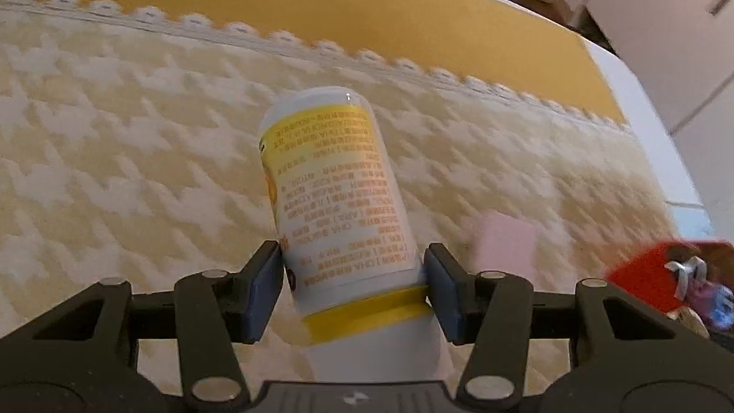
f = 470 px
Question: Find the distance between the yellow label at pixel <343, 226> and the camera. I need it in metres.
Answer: approximately 0.130 metres

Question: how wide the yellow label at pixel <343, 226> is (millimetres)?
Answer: approximately 38 millimetres

